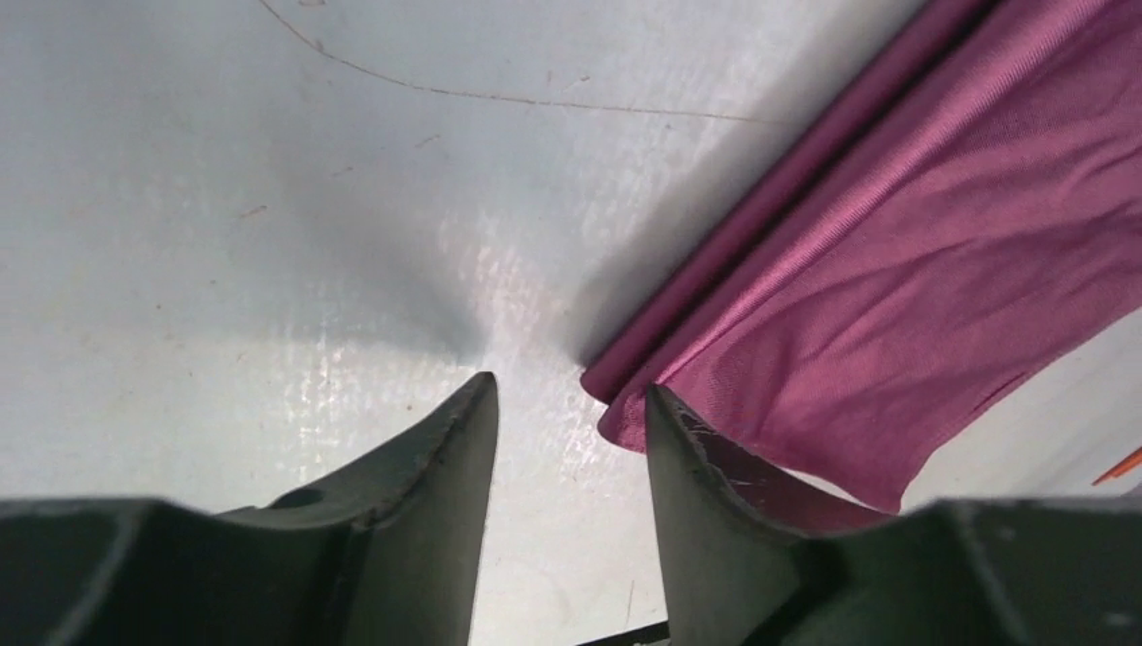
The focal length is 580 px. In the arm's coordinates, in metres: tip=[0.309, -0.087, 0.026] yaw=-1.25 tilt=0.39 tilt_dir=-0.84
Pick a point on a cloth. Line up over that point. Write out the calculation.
Cloth: pixel (921, 259)
Going straight down, the gripper lands at: (547, 353)
Error right in the image: about 0.125 m
Error up in the image: about 0.005 m
Image right, in the arm's axes = (cos(yaw), sin(yaw)) = (cos(-1.25), sin(-1.25)) = (0.315, -0.949)
Image up, in the arm's axes = (-sin(yaw), cos(yaw)) = (0.949, 0.315)
Move = error right * image right + error up * image up = 0.125 * (0.315, -0.949) + 0.005 * (0.949, 0.315) = (0.044, -0.117) m
Target = tip + move = (0.309, -0.087) + (0.044, -0.117) = (0.353, -0.204) m
Distance to move = sqrt(0.044^2 + (-0.117)^2) = 0.125 m
Already lined up (within 0.02 m)? 0.125 >= 0.02, so no
